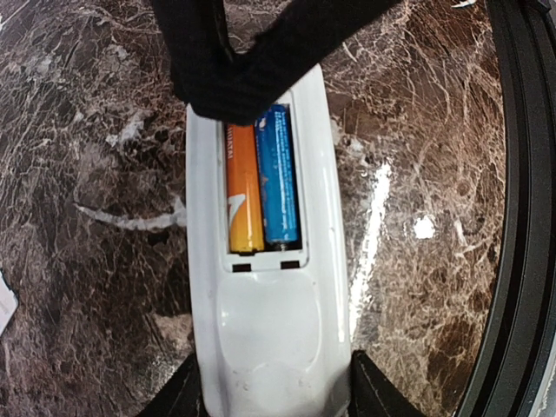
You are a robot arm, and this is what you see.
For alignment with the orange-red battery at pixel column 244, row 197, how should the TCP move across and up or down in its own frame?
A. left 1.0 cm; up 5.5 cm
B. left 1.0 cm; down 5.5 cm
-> A
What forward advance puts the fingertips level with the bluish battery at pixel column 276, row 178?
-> 2.0 cm.
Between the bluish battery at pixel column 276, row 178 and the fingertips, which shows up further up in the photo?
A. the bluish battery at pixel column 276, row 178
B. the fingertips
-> A
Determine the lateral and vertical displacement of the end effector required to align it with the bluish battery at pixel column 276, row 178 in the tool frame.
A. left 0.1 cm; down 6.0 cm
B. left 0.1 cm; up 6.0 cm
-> B
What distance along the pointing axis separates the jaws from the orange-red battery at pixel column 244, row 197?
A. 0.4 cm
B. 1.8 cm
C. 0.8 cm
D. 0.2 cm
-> B
